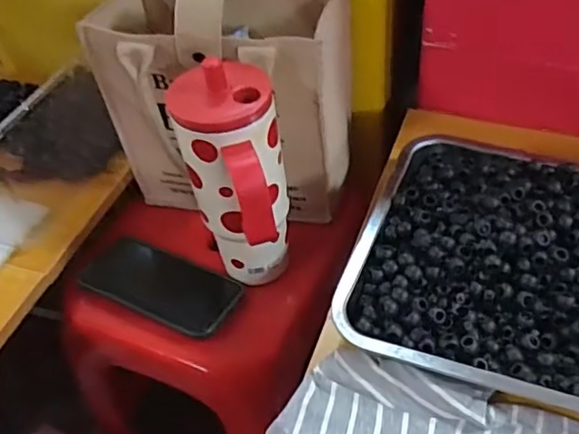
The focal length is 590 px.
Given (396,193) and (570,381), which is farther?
(396,193)

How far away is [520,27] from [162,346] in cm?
47.3

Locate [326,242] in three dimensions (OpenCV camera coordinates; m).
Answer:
(0.044, 0.029, 0.677)

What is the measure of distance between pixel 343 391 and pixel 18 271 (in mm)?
363

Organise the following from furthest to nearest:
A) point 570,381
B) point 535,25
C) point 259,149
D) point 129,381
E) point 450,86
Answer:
point 129,381
point 450,86
point 535,25
point 259,149
point 570,381

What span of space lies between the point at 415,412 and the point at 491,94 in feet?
1.175

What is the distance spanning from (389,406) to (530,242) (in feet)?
0.562

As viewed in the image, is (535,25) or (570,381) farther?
(535,25)

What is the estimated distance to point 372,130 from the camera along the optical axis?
2.342 ft

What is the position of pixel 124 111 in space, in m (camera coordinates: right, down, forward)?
(-0.166, -0.106, 0.641)

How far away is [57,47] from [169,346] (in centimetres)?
51.8

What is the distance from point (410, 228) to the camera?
19.74 inches

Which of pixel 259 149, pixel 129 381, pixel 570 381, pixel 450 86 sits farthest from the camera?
pixel 129 381

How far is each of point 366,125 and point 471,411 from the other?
15.61 inches

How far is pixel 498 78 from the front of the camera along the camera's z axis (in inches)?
23.81

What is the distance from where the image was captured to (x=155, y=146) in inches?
26.42

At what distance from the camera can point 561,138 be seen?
1.915ft

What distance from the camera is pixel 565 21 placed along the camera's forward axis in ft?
1.818

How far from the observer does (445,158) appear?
0.570m

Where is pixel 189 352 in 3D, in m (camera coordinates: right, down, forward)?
(-0.098, 0.137, 0.601)

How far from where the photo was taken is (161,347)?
1.968ft

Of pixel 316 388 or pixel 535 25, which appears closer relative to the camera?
pixel 316 388

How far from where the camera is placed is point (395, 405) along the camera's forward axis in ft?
1.403
